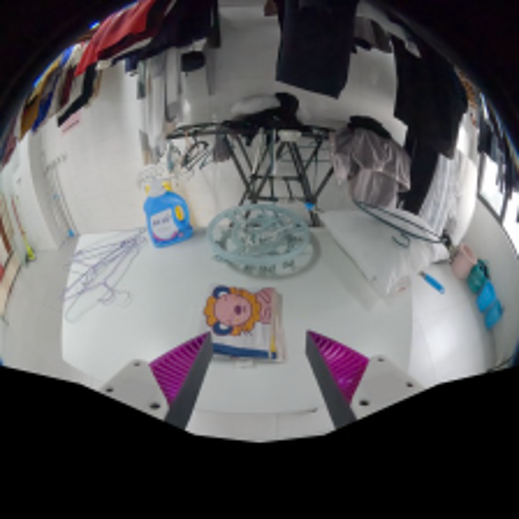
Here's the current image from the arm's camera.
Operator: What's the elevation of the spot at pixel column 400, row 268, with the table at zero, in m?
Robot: 0.102 meters
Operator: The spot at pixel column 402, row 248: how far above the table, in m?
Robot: 0.138 meters
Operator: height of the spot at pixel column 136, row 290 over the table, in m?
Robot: 0.000 meters
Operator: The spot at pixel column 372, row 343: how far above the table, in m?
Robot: 0.000 meters
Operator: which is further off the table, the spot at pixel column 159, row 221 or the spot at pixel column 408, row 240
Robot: The spot at pixel column 408, row 240
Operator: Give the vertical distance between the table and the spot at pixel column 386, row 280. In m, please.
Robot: 0.075 meters
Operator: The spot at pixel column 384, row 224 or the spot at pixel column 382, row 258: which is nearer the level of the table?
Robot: The spot at pixel column 382, row 258
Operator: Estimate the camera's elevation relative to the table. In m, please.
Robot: 0.414 meters
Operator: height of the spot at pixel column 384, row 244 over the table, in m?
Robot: 0.125 meters
